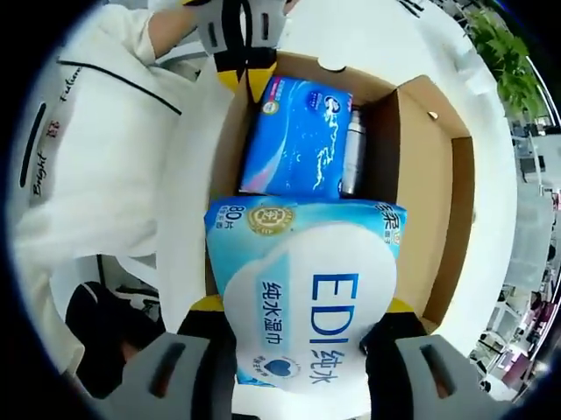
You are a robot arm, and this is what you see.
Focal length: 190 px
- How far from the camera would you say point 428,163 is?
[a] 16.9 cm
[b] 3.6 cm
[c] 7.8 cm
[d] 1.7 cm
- [a] 16.9 cm
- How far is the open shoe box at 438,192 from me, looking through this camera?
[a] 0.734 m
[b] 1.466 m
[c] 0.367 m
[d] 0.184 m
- [d] 0.184 m
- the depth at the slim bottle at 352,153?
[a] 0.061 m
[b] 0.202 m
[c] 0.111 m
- [b] 0.202 m
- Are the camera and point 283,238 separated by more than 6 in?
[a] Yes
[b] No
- [b] No
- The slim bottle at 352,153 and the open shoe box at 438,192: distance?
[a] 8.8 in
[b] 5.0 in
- [b] 5.0 in
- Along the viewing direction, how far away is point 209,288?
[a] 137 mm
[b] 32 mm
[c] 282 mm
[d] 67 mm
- [a] 137 mm
